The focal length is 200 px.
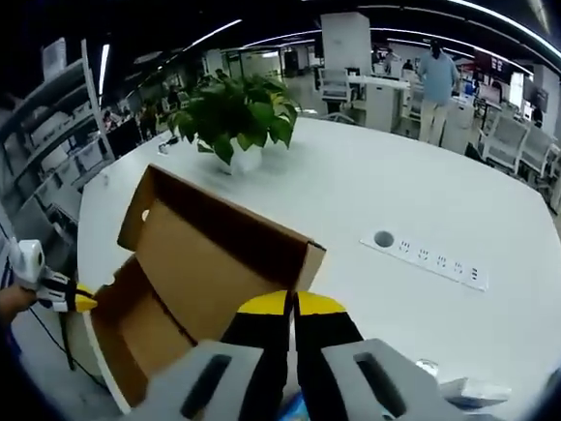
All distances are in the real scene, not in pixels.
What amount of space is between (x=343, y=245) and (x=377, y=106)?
2.81m

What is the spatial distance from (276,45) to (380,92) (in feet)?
13.77

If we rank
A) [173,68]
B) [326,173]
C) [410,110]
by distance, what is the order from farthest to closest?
1. [173,68]
2. [410,110]
3. [326,173]

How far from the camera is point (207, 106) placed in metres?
0.42

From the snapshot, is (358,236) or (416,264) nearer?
(416,264)

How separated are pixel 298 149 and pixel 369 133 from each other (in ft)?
1.08

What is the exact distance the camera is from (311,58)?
4.40 meters

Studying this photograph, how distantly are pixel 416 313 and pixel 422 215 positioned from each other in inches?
9.34

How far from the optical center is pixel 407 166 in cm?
53.2

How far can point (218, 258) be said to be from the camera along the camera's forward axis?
19.6 centimetres

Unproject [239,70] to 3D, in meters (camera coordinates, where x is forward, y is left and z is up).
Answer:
(5.197, 1.358, 4.362)

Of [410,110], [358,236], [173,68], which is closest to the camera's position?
[358,236]

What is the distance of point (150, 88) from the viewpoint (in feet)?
14.19

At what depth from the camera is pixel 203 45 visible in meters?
4.32

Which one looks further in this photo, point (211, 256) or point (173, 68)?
point (173, 68)

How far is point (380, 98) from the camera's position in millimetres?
2262

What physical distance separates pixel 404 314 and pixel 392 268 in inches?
3.49

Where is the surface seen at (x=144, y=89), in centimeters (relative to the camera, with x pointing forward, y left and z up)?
(423.9, 411.1, 349.4)

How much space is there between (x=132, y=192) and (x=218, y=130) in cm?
50.6

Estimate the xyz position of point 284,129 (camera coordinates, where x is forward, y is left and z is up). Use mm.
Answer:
(503, -10, 212)

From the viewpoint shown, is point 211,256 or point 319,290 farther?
point 319,290

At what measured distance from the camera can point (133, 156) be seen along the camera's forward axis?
42.11 inches

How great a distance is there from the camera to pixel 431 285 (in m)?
0.26
